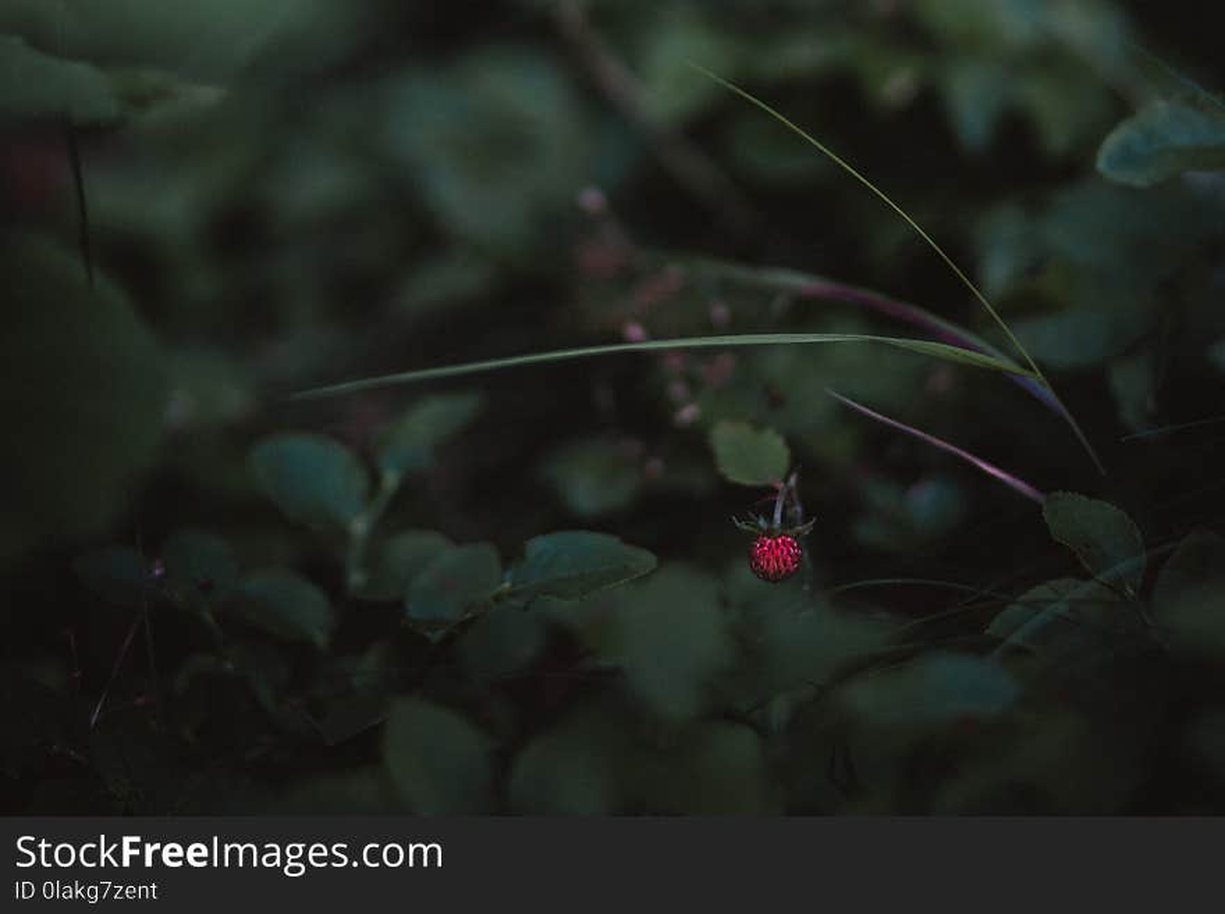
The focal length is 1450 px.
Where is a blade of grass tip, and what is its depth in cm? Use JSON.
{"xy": [670, 345], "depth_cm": 28.6}
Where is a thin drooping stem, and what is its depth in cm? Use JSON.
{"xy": [920, 234], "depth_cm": 29.7}
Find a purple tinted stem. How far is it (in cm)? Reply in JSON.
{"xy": [948, 447], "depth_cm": 29.9}
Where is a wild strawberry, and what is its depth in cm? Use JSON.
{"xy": [777, 537], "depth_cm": 29.4}
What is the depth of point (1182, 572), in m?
0.26
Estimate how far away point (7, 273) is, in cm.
29.0
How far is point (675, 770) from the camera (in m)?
0.25
